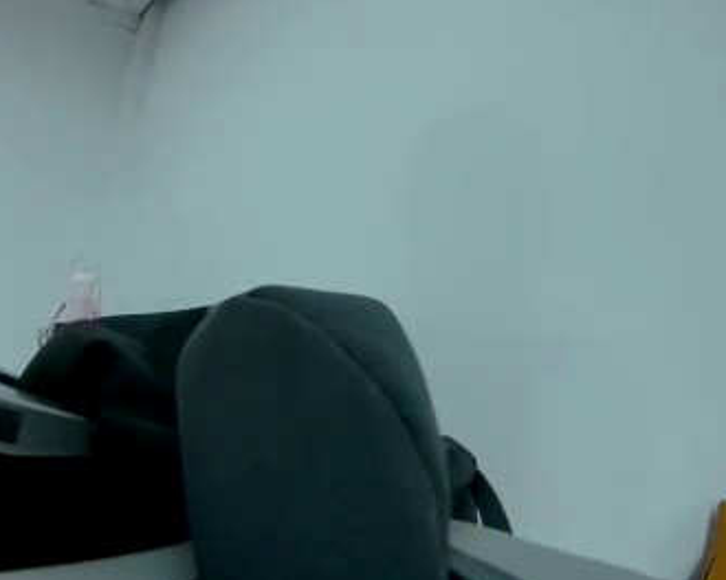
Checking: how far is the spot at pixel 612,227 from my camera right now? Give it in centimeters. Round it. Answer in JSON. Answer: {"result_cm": 39}
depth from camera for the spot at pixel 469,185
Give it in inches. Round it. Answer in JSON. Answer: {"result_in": 20}
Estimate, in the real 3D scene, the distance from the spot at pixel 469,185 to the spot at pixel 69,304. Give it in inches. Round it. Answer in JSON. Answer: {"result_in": 39}
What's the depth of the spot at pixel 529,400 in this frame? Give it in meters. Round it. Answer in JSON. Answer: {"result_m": 0.43}
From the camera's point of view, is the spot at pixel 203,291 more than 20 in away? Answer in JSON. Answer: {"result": true}
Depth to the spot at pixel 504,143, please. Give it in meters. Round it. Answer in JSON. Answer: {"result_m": 0.48}
